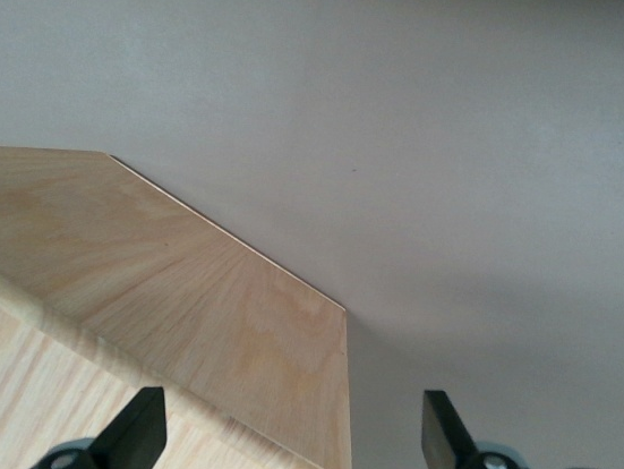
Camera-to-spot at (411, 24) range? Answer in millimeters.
approximately 453 millimeters
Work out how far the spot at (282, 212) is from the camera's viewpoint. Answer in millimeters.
approximately 500 millimeters
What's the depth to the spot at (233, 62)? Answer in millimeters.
approximately 477 millimeters
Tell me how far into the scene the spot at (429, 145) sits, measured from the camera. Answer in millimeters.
approximately 473 millimeters
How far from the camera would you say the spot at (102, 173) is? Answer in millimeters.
approximately 447 millimeters
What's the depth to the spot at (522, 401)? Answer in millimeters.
approximately 509 millimeters
